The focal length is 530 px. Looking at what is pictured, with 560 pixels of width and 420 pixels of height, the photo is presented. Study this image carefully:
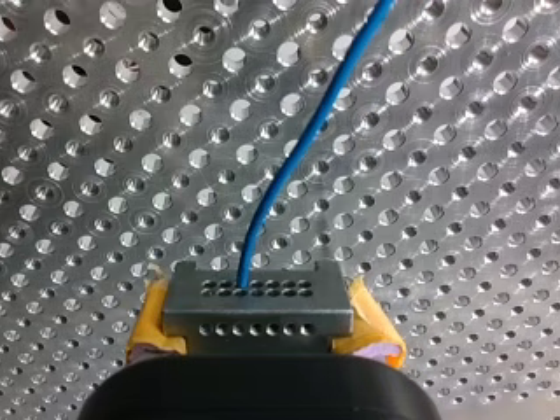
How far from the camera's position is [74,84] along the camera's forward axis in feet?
0.65

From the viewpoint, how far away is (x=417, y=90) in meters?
0.21

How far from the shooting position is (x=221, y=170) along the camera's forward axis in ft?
0.74

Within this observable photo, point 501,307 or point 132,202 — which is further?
point 501,307

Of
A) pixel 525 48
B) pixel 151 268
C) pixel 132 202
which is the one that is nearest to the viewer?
pixel 525 48

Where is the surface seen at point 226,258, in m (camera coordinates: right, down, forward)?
(-0.026, 0.023, 0.254)

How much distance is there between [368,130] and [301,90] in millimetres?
33

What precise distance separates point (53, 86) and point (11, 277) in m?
0.11

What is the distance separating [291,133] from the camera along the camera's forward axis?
215 millimetres

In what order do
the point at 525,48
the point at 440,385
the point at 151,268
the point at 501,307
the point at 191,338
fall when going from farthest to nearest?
1. the point at 440,385
2. the point at 501,307
3. the point at 151,268
4. the point at 525,48
5. the point at 191,338

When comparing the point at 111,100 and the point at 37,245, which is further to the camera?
the point at 37,245

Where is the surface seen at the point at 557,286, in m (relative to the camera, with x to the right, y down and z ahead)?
(0.140, 0.039, 0.276)

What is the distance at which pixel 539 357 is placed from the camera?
312 millimetres

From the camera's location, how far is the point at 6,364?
11.59 inches

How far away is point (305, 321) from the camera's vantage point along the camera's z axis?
11.4 centimetres

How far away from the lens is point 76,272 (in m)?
0.25

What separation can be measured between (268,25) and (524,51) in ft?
0.31

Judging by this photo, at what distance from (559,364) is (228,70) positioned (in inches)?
10.22

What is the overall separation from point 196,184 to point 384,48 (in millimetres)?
93

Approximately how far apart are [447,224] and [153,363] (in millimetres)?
194

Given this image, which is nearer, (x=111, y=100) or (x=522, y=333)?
(x=111, y=100)

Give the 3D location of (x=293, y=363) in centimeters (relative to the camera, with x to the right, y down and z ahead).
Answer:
(0.2, 2.4, 8.3)

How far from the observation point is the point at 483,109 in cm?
21.4
